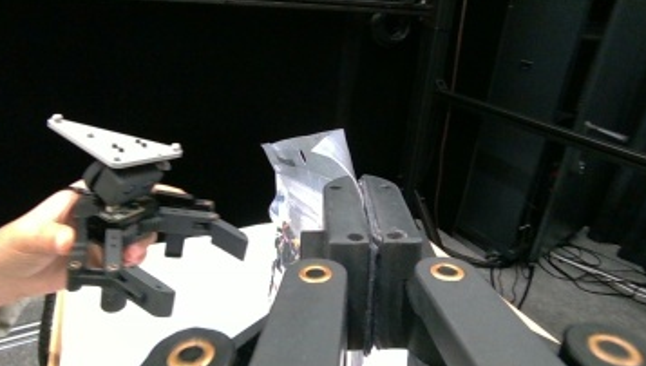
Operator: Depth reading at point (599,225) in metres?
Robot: 1.99
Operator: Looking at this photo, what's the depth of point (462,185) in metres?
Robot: 1.82
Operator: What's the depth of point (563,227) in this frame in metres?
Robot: 1.78
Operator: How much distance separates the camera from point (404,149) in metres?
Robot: 1.67
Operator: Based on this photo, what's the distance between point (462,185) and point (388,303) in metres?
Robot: 1.86
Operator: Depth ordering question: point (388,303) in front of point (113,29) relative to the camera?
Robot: yes
